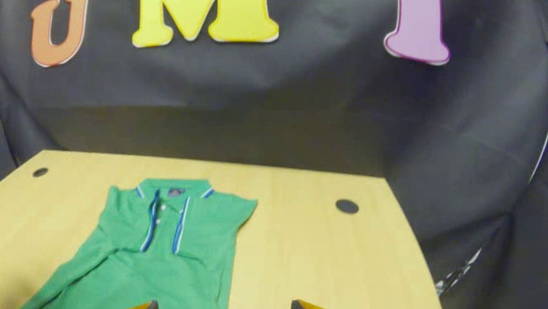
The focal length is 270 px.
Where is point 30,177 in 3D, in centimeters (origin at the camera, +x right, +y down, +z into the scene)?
(-68.9, 4.5, 51.6)

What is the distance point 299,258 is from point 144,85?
54.7 cm

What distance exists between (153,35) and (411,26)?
554 mm

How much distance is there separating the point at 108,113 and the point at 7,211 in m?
0.405

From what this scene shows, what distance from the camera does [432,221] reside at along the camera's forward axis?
59.4cm

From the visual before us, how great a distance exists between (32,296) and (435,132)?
0.879 meters

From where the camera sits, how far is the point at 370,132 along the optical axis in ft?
1.942

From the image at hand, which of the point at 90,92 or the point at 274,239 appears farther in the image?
the point at 90,92

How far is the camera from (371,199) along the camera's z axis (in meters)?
0.583

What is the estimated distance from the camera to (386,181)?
26.19 inches

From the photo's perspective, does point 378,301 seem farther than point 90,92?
No

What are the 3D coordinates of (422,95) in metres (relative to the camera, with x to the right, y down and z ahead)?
(0.336, -0.158, 0.512)

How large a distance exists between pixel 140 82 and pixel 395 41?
57.7 centimetres

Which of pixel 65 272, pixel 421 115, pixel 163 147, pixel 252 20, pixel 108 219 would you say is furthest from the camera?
pixel 163 147

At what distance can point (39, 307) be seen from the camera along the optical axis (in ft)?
0.644

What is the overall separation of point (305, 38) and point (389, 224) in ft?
1.487

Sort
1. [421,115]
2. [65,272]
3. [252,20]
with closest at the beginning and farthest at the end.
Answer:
[65,272]
[252,20]
[421,115]

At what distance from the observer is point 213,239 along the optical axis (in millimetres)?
411

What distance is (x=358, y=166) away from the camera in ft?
2.163

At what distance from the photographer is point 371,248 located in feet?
1.411

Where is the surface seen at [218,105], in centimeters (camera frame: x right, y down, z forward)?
(-12.2, -12.7, 58.0)

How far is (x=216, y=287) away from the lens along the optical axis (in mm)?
319
